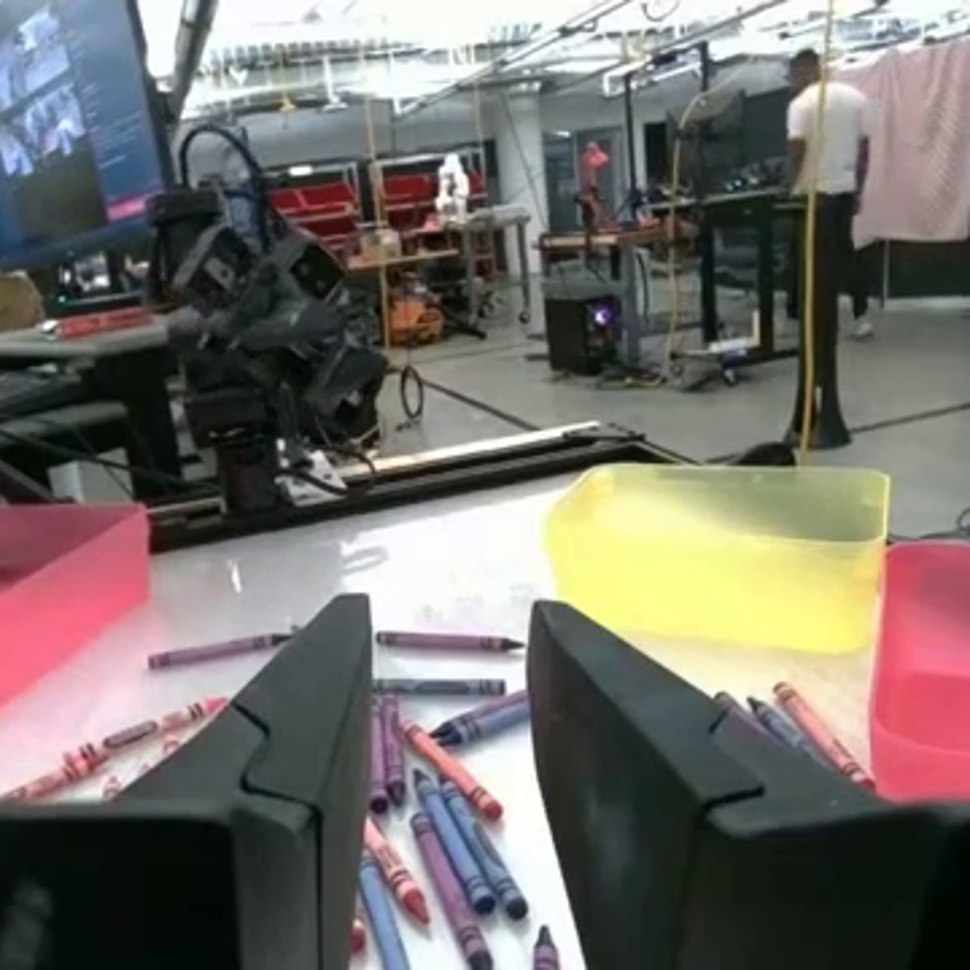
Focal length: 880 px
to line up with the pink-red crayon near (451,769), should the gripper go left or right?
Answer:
right
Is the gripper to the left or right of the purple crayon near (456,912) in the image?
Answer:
left
